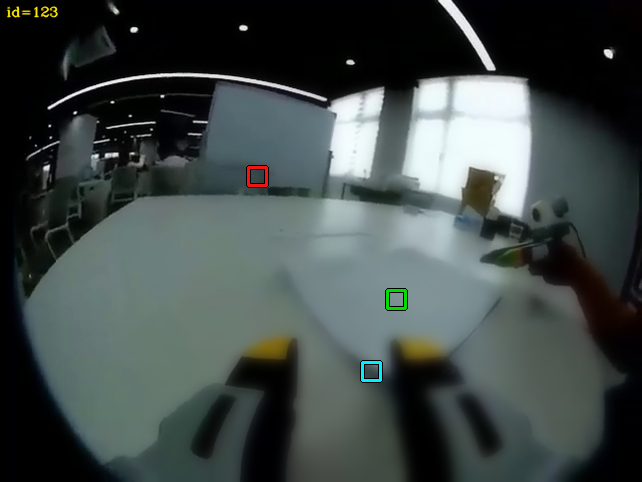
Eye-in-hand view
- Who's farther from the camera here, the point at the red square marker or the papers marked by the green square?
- the point at the red square marker
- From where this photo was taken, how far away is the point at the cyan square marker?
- around 139 millimeters
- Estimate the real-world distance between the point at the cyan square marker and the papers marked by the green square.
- around 117 millimeters
